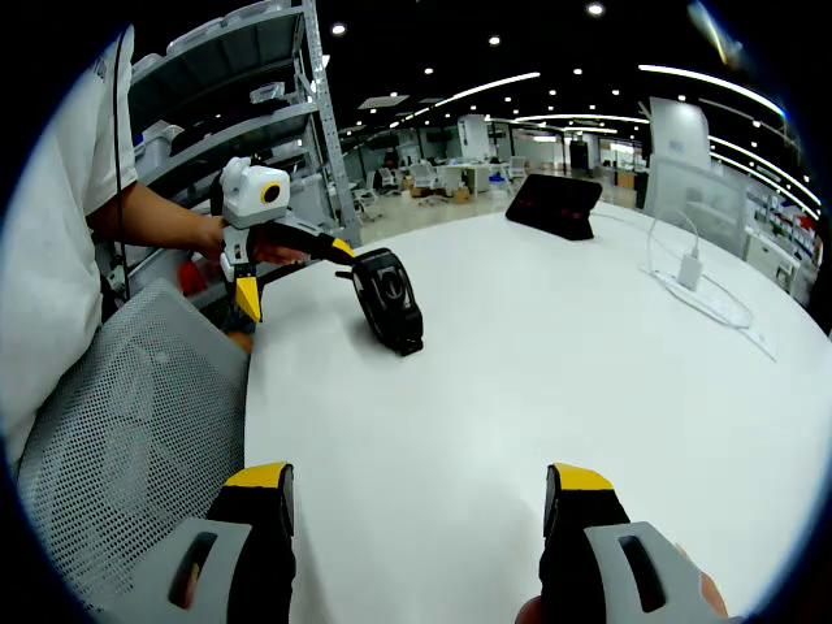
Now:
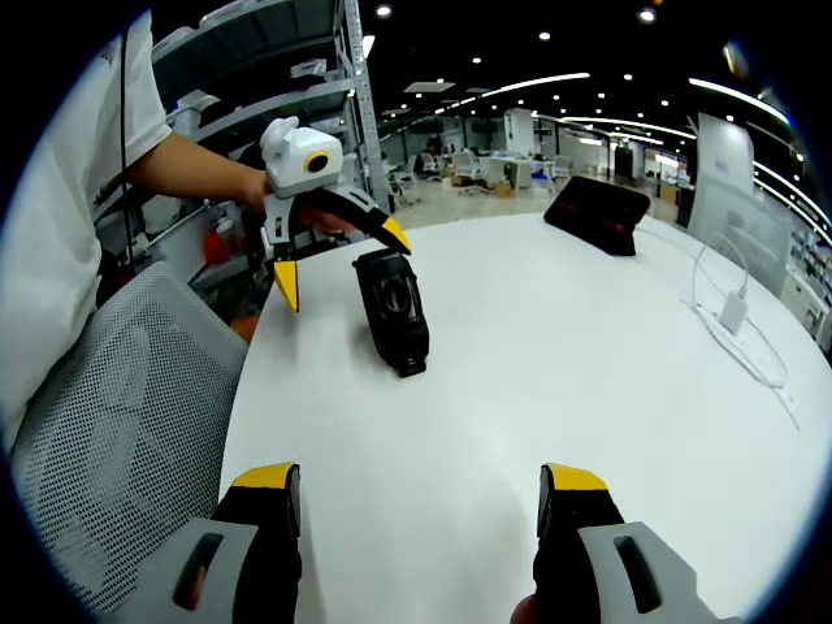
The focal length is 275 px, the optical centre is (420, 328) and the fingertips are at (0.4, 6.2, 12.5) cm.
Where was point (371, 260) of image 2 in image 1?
[364, 259]
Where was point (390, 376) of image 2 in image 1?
[392, 357]
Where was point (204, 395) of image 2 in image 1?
[212, 405]
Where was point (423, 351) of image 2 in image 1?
[419, 333]
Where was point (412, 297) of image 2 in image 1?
[406, 285]
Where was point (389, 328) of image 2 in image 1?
[388, 314]
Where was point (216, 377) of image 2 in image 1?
[222, 387]
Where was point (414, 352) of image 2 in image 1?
[410, 334]
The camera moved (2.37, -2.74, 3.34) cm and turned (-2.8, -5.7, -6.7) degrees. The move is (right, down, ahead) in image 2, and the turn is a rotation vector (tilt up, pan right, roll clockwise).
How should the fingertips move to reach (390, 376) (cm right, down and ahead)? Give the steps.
Same point in image 1: (392, 357)
Lens distortion: small
Without the rotation = (392, 357) rotated by (2.8, 5.7, 6.7) degrees = (417, 342)
Parallax in y = 342 - 376 = -34 px
Pixels from centre = 342 - 328 = 14 px
Depth = (focal length · move down - pixels from centre · move ahead) / parallax = (275 · (-2.74) - 14 · 3.34) / (-34) = (-753.5 - 46.76) / (-34) = -800.26 / (-34) = 23.5 cm
Right of the camera = (x - centre x) · depth / focal length = (390 - 420) · 23.5 / 275 = -2.6 cm
Down from the camera = (y - centre y) · depth / focal length = (376 - 328) · 23.5 / 275 = 4.1 cm
Offset = (right, down, depth) - fingertips = (-2.6, 4.1, 23.5) - (0.4, 6.2, 12.5) = (-3.0, -2.1, 11.0) cm
If I closed now, would that point be between the fingertips? no
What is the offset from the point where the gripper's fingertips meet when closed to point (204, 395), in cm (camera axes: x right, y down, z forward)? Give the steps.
Same point in image 1: (212, 405)
Lens distortion: too large to triangulate
Depth by eye ≈ 22.2 cm
Right of the camera ≈ -23.2 cm
Down from the camera ≈ 7.2 cm
Offset = (right, down, depth) - fingertips = (-23.2, 7.2, 22.2) - (0.4, 6.2, 12.5) = (-23.6, 1.0, 9.7) cm
If I closed now, would that point be between the fingertips? no
